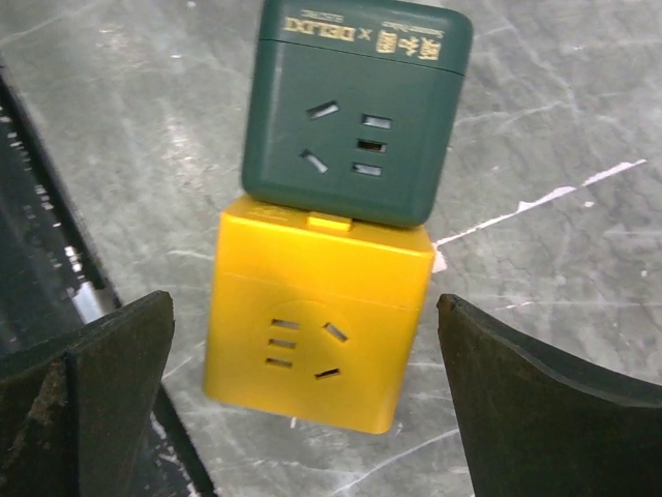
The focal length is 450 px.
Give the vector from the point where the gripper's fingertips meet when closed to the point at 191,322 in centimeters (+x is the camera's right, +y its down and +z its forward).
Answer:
(-5.1, 1.4, 4.3)

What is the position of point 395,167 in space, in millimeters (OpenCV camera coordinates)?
(17, -22, 120)

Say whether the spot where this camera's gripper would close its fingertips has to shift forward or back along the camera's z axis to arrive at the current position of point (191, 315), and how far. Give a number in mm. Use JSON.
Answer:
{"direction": "forward", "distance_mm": 43}

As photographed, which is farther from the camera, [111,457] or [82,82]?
[82,82]

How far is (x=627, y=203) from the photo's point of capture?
6.94 inches

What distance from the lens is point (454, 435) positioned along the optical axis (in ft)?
0.64

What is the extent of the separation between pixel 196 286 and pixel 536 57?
16.2 cm

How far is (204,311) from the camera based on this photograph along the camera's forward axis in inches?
7.53

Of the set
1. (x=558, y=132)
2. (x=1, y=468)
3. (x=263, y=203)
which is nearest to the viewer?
(x=1, y=468)

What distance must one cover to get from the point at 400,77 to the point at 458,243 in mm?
85

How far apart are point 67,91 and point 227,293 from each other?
0.12m

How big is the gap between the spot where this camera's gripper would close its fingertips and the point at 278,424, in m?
0.08

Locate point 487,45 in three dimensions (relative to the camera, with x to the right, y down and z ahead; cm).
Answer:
(5.9, -7.7, 16.9)

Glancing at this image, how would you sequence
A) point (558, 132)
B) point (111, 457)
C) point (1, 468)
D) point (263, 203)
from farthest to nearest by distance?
1. point (558, 132)
2. point (263, 203)
3. point (111, 457)
4. point (1, 468)

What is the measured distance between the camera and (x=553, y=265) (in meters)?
0.18

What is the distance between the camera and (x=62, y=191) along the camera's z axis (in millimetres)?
186

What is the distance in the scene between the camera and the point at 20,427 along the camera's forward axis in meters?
0.07

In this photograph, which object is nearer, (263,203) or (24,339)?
(263,203)

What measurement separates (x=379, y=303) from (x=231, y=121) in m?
0.10

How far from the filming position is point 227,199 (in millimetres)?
183

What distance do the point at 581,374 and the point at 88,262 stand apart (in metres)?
0.18

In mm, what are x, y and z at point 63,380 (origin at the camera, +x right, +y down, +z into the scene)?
(-52, 26, 86)

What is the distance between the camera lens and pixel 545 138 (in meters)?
0.17

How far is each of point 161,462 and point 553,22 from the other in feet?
0.80

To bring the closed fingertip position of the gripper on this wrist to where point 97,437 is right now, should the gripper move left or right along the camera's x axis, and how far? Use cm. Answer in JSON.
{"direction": "left", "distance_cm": 4.3}

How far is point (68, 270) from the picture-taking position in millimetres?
190
